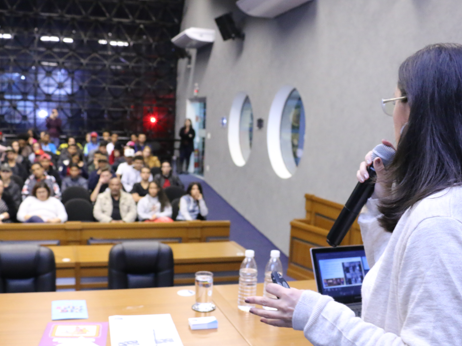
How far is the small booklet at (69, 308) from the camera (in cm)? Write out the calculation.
Opposite edges: (51, 310), (87, 308)
Real size ≈ 18.3 cm
Apparent size = √((87 - 51)² + (310 - 308)²) = 36 px
Focal length ≈ 500 px
Depth = focal length · real size / apparent size = 500 · 18.3 / 36 = 254.2 cm
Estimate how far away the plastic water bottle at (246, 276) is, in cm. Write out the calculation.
Opposite edges: (249, 249), (246, 311)
Real size ≈ 34.4 cm
Apparent size = √((249 - 246)² + (311 - 249)²) = 62 px
Depth = focal length · real size / apparent size = 500 · 34.4 / 62 = 277.4 cm
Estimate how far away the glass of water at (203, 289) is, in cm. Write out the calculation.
Opposite edges: (203, 271), (203, 312)
Real size ≈ 22.2 cm
Apparent size = 312 - 271 = 41 px
Depth = focal length · real size / apparent size = 500 · 22.2 / 41 = 270.7 cm
